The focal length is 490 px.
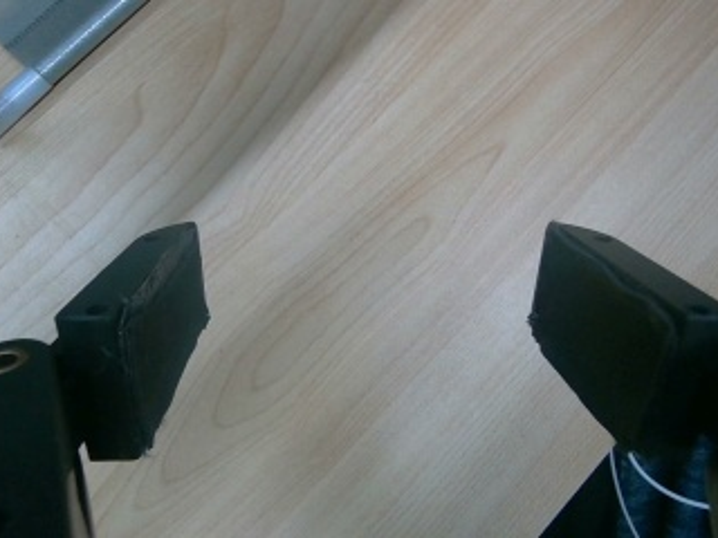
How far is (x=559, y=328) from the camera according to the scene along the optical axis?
9.8 centimetres

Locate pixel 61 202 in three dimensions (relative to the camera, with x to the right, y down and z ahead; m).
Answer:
(-0.127, -0.028, 0.201)

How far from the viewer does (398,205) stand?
217 mm

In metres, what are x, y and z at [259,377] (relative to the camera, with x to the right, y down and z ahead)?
(-0.042, 0.045, 0.201)

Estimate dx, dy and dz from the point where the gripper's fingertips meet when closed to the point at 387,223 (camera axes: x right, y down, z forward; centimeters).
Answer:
(1.2, -1.6, 10.7)

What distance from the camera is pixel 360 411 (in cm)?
20.4

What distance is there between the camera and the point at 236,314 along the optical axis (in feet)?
0.67

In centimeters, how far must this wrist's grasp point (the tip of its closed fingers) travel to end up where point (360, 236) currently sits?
10.6

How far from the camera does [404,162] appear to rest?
219 mm

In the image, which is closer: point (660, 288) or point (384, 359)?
point (660, 288)

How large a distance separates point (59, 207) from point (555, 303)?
19.8 centimetres

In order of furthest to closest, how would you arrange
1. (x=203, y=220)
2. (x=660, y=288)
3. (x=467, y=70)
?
(x=467, y=70) → (x=203, y=220) → (x=660, y=288)

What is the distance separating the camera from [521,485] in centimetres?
20.8

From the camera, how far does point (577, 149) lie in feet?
0.75

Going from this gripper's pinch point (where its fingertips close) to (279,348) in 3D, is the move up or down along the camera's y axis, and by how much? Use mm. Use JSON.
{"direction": "down", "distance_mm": 38}

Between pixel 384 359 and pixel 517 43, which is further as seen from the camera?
pixel 517 43

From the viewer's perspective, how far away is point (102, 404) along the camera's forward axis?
72mm

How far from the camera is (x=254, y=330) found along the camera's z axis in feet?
0.67

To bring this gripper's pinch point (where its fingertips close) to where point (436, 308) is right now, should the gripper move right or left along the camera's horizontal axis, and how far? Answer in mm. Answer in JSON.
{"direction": "right", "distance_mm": 34}

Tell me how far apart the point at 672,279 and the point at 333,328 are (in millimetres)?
142

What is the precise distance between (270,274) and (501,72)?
0.466ft

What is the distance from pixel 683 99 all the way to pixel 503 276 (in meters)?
0.12

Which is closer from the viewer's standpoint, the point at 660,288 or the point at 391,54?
the point at 660,288

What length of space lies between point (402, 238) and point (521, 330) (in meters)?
0.07

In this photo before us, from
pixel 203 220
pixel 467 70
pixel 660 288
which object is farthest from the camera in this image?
pixel 467 70

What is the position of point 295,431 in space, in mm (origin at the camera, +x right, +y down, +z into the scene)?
(-27, 67, 200)
